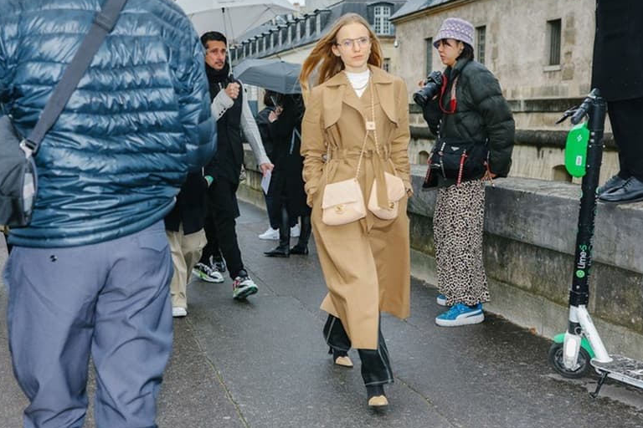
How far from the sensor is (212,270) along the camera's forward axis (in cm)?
781

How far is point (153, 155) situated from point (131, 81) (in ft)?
0.83

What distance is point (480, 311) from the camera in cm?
602

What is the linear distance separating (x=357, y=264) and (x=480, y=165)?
1770 mm

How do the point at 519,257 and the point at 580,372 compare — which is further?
the point at 519,257

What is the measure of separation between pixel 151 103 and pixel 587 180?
2.45 metres

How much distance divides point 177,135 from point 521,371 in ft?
9.16

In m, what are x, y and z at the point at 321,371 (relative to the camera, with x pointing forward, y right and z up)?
(4.93, 0.00, -0.89)

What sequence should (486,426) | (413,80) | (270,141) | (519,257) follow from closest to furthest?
(486,426), (519,257), (270,141), (413,80)

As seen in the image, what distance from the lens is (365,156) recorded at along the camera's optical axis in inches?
178

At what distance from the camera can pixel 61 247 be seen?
268 cm

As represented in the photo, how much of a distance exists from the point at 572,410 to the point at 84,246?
263 cm

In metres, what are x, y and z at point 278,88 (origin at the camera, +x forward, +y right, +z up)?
(9.33, -0.46, 1.34)

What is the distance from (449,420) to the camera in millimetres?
4158

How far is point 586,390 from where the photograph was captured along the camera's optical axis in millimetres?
4521

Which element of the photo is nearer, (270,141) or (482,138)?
(482,138)

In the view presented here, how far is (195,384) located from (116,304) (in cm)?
209

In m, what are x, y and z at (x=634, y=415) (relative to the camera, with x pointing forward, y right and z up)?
(4.16, 1.48, -0.96)

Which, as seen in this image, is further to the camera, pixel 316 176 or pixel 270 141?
pixel 270 141

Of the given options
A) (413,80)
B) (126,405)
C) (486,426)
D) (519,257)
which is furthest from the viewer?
(413,80)

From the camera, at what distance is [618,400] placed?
4.36 m

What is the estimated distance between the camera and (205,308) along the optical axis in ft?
21.7

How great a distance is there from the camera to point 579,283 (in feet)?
14.5
